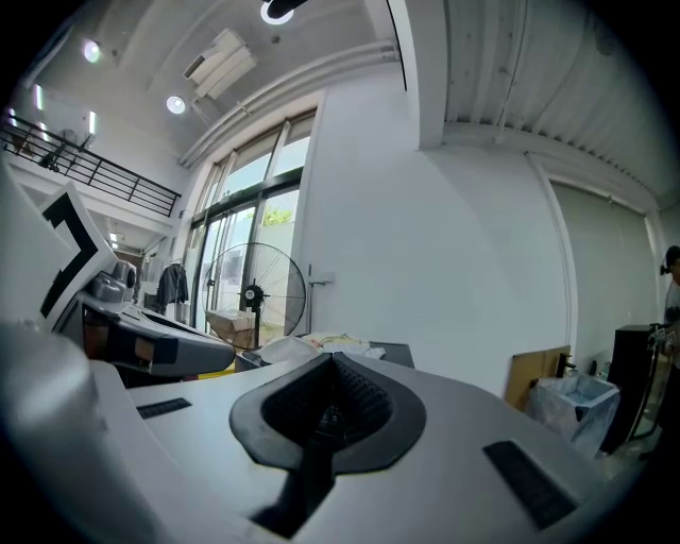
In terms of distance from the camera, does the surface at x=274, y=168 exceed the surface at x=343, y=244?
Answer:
Yep.
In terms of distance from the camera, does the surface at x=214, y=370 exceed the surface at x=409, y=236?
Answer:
Nope.
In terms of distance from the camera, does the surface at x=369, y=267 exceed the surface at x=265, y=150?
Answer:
Nope.
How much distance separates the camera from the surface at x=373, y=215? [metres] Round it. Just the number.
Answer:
1.16
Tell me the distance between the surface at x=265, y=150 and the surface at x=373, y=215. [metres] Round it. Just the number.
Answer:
2.69
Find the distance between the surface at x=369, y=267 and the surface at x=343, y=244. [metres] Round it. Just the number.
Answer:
0.26
